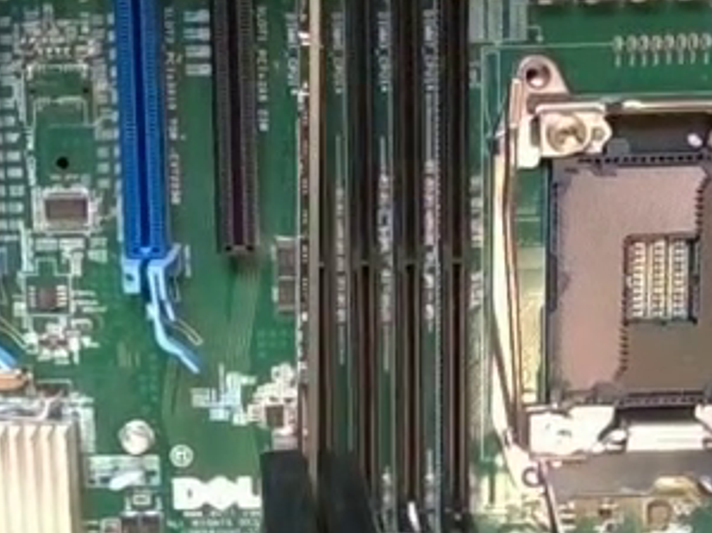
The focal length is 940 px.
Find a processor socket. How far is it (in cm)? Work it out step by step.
Position in the image: (663, 272)
Opposite edges: (655, 99), (664, 451)
Apparent size = sqrt((664 - 655)^2 + (451 - 99)^2) = 352 px
True size: about 8.1 cm
Depth = focal length * true size / apparent size = 940 * 8.1 / 352 = 21.6 cm
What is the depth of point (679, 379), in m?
0.215
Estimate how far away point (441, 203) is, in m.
0.213
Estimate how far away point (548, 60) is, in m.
0.209
